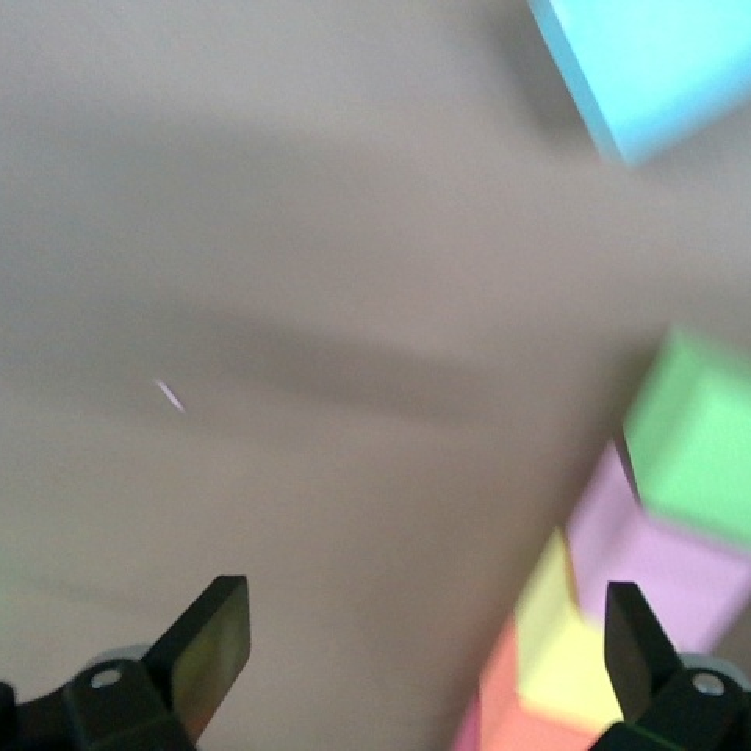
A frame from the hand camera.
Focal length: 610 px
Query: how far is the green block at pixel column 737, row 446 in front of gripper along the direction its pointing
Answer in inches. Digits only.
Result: 2.8
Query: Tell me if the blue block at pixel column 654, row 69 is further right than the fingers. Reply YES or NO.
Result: YES
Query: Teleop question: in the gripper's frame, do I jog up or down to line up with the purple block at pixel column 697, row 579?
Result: down
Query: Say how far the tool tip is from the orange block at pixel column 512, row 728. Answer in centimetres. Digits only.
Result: 19.6
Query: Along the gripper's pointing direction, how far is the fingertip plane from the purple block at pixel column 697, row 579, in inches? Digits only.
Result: 3.4
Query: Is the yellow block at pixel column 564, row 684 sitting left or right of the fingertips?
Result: right
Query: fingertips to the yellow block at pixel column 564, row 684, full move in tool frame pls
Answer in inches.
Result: right: 2.3, down: 3.9, forward: 5.0
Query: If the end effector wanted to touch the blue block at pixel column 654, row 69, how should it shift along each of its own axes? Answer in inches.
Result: right: 2.7, up: 6.2, forward: 1.4
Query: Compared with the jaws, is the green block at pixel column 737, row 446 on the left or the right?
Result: right
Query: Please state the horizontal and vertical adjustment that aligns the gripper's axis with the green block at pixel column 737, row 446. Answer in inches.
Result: right: 4.5, up: 1.2
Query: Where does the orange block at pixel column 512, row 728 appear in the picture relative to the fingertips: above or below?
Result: below
